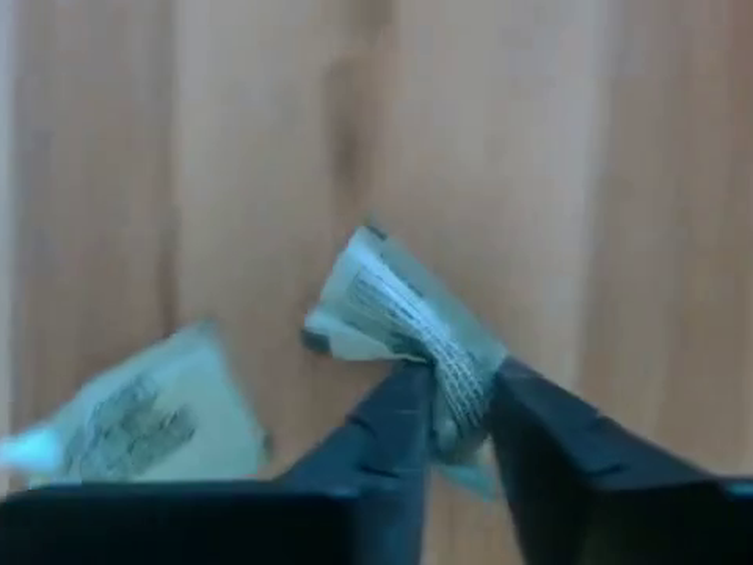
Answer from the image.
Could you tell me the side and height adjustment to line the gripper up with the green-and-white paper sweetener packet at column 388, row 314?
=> Left: 15 mm, then up: 18 mm.
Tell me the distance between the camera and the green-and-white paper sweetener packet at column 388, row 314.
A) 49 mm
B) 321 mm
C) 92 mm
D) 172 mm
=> C
